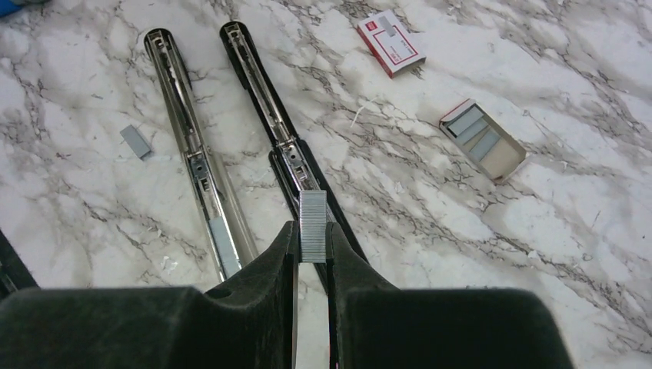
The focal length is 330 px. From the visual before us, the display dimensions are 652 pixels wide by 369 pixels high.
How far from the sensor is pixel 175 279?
274 mm

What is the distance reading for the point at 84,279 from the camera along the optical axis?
0.275m

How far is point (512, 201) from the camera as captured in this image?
0.943 ft

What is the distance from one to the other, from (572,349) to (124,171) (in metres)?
0.401

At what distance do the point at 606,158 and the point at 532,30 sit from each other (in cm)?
15.0

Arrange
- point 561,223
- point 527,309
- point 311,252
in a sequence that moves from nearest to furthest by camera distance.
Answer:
point 527,309, point 311,252, point 561,223

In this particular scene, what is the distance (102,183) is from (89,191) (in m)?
0.013

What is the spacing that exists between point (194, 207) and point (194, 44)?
0.177 metres

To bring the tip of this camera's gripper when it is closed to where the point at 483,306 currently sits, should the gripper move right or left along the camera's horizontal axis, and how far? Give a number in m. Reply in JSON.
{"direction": "right", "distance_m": 0.021}

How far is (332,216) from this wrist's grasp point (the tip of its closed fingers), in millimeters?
132

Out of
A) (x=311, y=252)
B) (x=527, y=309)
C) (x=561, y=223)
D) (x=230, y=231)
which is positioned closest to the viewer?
(x=527, y=309)

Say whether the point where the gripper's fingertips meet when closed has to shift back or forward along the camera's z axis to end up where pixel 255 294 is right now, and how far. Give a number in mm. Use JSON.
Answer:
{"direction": "back", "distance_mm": 78}

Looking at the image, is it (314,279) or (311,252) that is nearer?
(311,252)

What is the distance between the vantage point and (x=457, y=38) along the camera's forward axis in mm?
342

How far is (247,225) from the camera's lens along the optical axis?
0.935ft

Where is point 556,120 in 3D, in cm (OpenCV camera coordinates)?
(21.5, -6.2, 31.1)

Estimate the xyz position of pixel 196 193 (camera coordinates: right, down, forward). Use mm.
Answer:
(-105, 6, 267)

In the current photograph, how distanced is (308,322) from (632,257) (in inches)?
10.62

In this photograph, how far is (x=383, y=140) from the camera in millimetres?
308

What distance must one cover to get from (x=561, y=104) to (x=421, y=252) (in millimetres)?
202

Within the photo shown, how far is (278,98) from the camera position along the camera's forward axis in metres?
0.294

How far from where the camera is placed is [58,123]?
12.65 inches

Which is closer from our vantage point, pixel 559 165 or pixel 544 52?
pixel 559 165

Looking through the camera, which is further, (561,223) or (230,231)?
(561,223)

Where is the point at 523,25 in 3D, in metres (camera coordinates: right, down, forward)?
(0.204, -0.168, 0.345)

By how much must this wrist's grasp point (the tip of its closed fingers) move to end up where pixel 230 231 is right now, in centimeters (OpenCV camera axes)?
(-7.1, 1.6, 11.0)

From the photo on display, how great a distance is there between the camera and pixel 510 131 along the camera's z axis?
1.011ft
